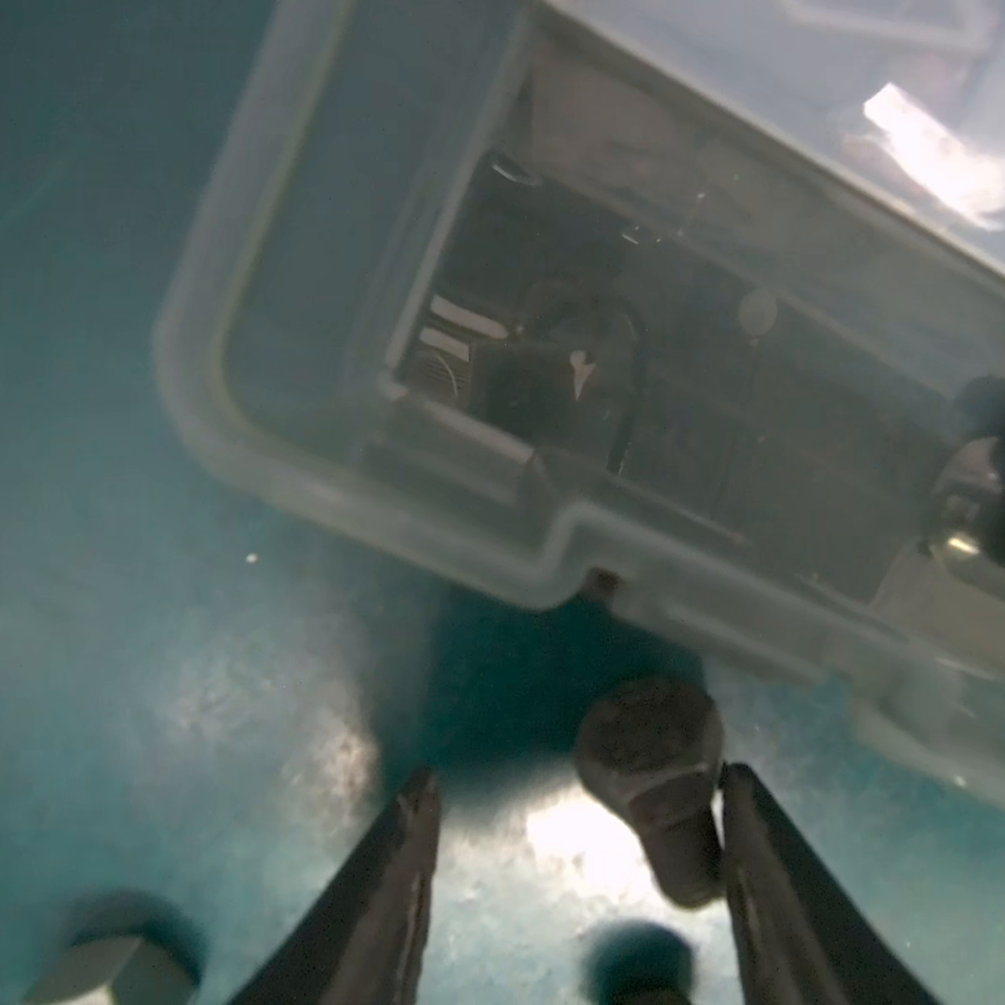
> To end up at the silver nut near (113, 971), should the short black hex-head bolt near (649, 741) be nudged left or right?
left
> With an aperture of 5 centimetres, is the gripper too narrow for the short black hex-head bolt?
no
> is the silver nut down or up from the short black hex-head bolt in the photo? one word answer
down
